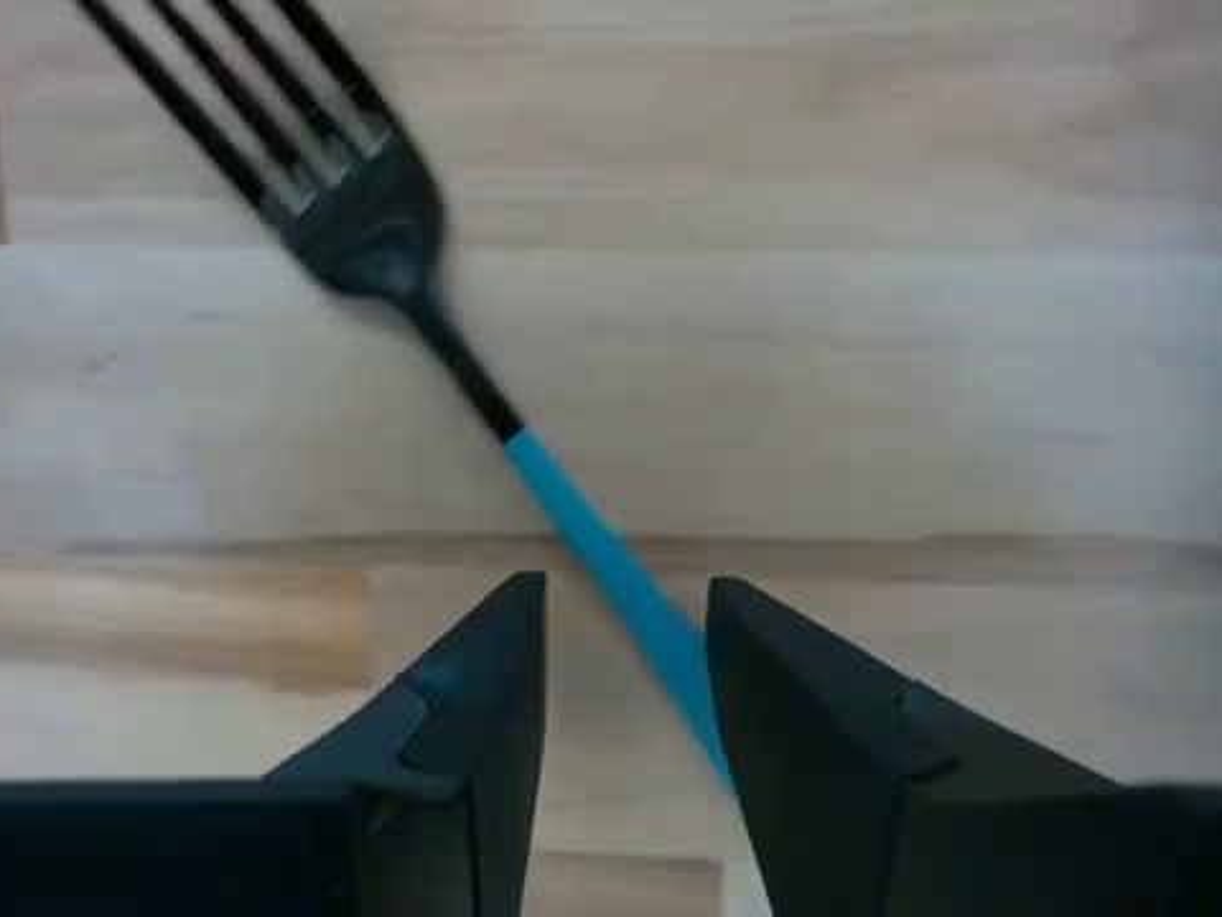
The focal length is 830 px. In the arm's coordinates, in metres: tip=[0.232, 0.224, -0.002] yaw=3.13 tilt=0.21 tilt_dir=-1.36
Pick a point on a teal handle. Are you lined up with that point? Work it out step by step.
Teal handle: at (571, 520)
Spot straight below the gripper: (626, 599)
Offset right in the image ≈ -0.008 m
Offset up in the image ≈ 0.011 m
Image right, in the arm's axes = (cos(yaw), sin(yaw)) = (cos(3.13), sin(3.13)) = (-1.000, 0.012)
Image up, in the arm's axes = (-sin(yaw), cos(yaw)) = (-0.012, -1.000)
Move = offset right · image right + offset up · image up = -0.008 · (-1.000, 0.012) + 0.011 · (-0.012, -1.000) = (0.008, -0.011) m
Target = tip + move = (0.232, 0.224) + (0.008, -0.011) = (0.240, 0.213) m
Distance to move = √(0.008² + (-0.011)²) = 0.014 m
Lined up (within 0.02 m)? 0.014 < 0.02, so yes
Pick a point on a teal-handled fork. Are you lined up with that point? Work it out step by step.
Teal-handled fork: at (456, 357)
Spot straight below the gripper: (626, 599)
Offset right in the image ≈ -0.023 m
Offset up in the image ≈ 0.034 m
Image right, in the arm's axes = (cos(yaw), sin(yaw)) = (cos(3.13), sin(3.13)) = (-1.000, 0.012)
Image up, in the arm's axes = (-sin(yaw), cos(yaw)) = (-0.012, -1.000)
Move = offset right · image right + offset up · image up = -0.023 · (-1.000, 0.012) + 0.034 · (-0.012, -1.000) = (0.023, -0.034) m
Target = tip + move = (0.232, 0.224) + (0.023, -0.034) = (0.255, 0.190) m
Distance to move = √(0.023² + (-0.034)²) = 0.041 m
Lined up (within 0.02 m)? 0.041 ≥ 0.02, so no
